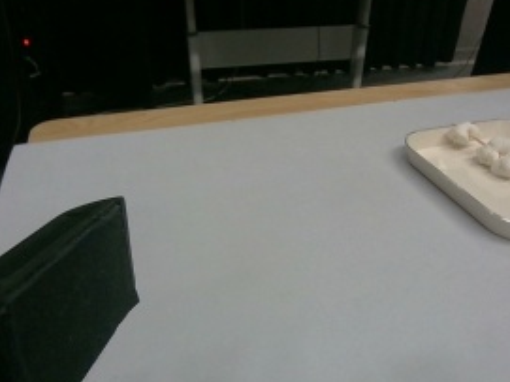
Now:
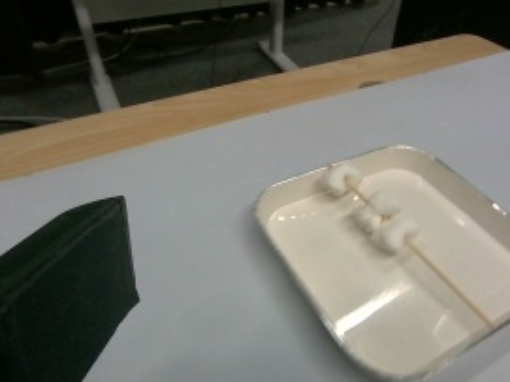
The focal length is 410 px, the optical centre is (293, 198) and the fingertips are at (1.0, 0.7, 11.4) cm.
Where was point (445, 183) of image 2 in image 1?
out of view
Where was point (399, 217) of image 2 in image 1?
out of view
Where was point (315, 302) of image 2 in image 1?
[465, 191]
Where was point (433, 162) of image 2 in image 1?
out of view
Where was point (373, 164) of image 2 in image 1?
[486, 132]
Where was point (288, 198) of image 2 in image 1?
[425, 144]
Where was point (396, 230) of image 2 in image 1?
out of view
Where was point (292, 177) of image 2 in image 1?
[427, 130]
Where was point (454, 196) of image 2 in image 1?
out of view
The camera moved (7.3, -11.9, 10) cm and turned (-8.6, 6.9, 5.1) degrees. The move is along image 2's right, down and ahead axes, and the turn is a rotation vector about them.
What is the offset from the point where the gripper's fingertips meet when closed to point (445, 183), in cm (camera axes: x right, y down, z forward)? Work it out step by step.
Match in image 1: out of view, so can't triangulate
Estimated depth ≈ 30.4 cm
Right of the camera = (x − centre x) × depth ÷ focal length = (445 − 293) × 30.4 ÷ 410 = 11.3 cm
Down from the camera = (y − centre y) × depth ÷ focal length = (183 − 198) × 30.4 ÷ 410 = -1.1 cm
From the fingertips = (right, down, depth) − fingertips = (11.3, -1.1, 30.4) − (1.0, 0.7, 11.4) = (10.3, -1.8, 19.0) cm
Between the fingers? no
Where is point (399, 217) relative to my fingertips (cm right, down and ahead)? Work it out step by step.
Match in image 1: out of view, so can't triangulate
Estimated depth ≈ 27.8 cm
Right of the camera = (x − centre x) × depth ÷ focal length = (399 − 293) × 27.8 ÷ 410 = 7.2 cm
Down from the camera = (y − centre y) × depth ÷ focal length = (217 − 198) × 27.8 ÷ 410 = 1.3 cm
From the fingertips = (right, down, depth) − fingertips = (7.2, 1.3, 27.8) − (1.0, 0.7, 11.4) = (6.2, 0.6, 16.4) cm
Between the fingers? no
